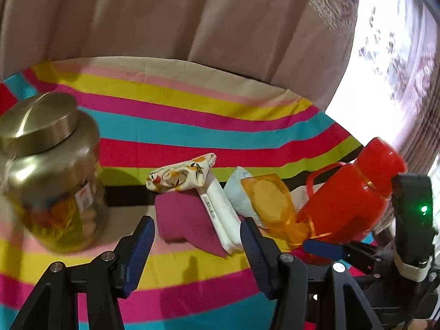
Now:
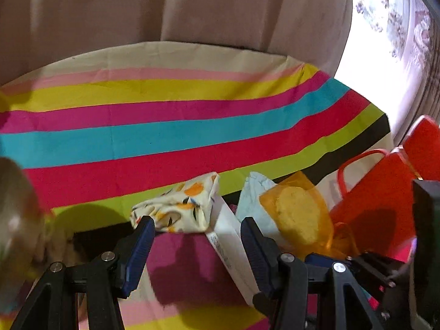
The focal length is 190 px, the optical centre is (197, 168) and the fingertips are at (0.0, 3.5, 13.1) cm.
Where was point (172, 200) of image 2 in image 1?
[183, 165]
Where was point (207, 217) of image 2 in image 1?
[204, 178]
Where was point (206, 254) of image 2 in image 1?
[198, 208]
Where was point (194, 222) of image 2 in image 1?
[195, 179]
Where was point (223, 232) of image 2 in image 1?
[212, 194]
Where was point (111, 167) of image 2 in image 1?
[134, 147]
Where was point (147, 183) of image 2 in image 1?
[159, 163]
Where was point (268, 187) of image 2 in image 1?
[248, 176]
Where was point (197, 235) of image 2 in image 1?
[193, 195]
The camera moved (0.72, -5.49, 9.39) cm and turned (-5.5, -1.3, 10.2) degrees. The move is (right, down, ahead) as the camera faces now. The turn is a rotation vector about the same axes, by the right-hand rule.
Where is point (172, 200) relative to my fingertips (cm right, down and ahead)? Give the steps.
Match in image 1: (183, 165)
Lens distortion: small
Corrected for the turn = (183, 165) rotated by (5.5, 1.3, -10.2) degrees = (185, 149)
Parallax in y = 149 - 200 = -51 px
Pixels from centre = 149 - 168 = -19 px
Depth = (focal length × move down - pixels from centre × move ahead) / parallax = (190 × (-5.49) - (-19) × 9.39) / (-51) = (-1043.1 - (-178.41)) / (-51) = -864.69 / (-51) = 17.0 cm
Right of the camera = (x - centre x) × depth / focal length = (172 - 197) × 17.0 / 190 = -2.2 cm
Down from the camera = (y - centre y) × depth / focal length = (200 - 168) × 17.0 / 190 = 2.9 cm
Offset = (right, down, depth) - fingertips = (-2.2, 2.9, 17.0) - (0.0, 3.5, 13.1) = (-2.2, -0.6, 3.9) cm
Between the fingers? no
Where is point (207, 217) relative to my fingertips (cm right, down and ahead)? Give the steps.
Match in image 1: (204, 178)
Lens distortion: small
Corrected for the turn = (204, 178) rotated by (5.5, 1.3, -10.2) degrees = (208, 158)
Parallax in y = 158 - 217 = -59 px
Pixels from centre = 158 - 168 = -10 px
Depth = (focal length × move down - pixels from centre × move ahead) / parallax = (190 × (-5.49) - (-10) × 9.39) / (-59) = (-1043.1 - (-93.9)) / (-59) = -949.2 / (-59) = 16.1 cm
Right of the camera = (x - centre x) × depth / focal length = (207 - 197) × 16.1 / 190 = 0.8 cm
Down from the camera = (y - centre y) × depth / focal length = (217 - 168) × 16.1 / 190 = 4.2 cm
Offset = (right, down, depth) - fingertips = (0.8, 4.2, 16.1) - (0.0, 3.5, 13.1) = (0.8, 0.7, 3.0) cm
Between the fingers? no
